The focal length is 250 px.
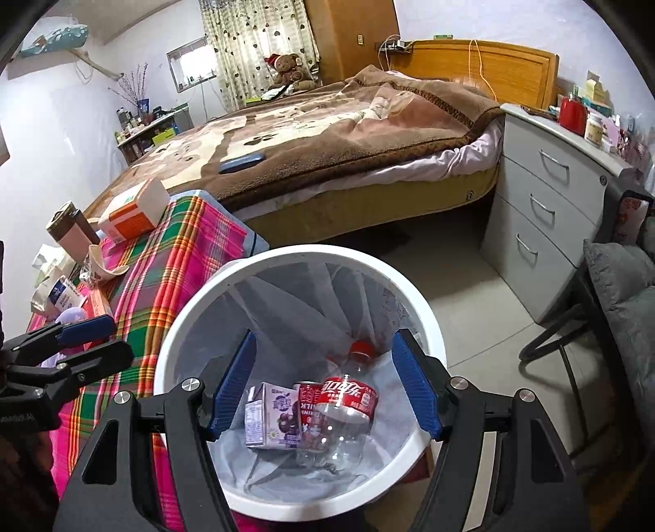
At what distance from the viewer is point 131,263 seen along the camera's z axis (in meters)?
0.313

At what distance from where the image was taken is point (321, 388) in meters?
0.247

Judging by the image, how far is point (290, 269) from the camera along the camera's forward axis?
0.262 m

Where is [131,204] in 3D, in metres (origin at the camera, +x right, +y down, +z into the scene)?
(-0.314, -0.112, 0.322)

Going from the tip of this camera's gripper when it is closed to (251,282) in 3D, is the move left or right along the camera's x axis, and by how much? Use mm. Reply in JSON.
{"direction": "left", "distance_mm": 75}

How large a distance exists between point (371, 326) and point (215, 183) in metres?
0.529

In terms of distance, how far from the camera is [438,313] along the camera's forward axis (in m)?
0.715

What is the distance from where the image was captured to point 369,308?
0.830ft

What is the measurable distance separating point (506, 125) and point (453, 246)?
0.515 metres

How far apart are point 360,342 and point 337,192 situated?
0.410m

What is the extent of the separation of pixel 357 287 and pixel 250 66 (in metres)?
2.664

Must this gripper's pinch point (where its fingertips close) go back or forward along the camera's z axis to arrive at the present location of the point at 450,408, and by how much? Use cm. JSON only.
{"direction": "back", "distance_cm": 6.5}

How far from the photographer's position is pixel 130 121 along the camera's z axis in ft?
5.530

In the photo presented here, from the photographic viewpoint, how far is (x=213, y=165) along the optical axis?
2.323 ft

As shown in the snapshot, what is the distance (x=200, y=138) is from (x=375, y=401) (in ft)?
4.593

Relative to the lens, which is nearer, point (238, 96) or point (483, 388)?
point (483, 388)

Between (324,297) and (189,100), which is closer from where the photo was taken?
(324,297)

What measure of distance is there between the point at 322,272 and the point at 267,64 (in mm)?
2641

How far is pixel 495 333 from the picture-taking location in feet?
2.031

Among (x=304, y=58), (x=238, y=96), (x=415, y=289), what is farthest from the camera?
(x=238, y=96)

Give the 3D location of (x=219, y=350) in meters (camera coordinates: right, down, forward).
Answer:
(-0.108, 0.084, 0.243)

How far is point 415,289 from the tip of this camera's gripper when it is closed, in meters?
0.099

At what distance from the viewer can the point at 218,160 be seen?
2.490 feet

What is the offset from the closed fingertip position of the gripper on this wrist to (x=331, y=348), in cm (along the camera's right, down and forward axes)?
(1.3, 6.1, 18.3)

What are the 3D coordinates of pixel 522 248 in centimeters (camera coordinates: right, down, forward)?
(62.3, -7.2, 59.4)

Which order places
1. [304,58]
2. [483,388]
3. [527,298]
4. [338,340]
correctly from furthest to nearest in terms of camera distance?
1. [304,58]
2. [527,298]
3. [483,388]
4. [338,340]

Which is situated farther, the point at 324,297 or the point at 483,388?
the point at 483,388
